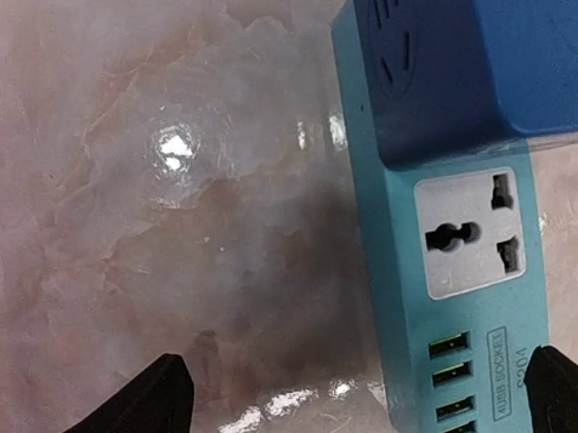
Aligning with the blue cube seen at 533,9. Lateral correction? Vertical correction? Correction is 2.6 centimetres to the right and 8.3 centimetres up.
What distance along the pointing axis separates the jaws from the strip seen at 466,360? 1.4 centimetres in the pointing direction.
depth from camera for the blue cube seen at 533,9 Close to 5.8 centimetres.
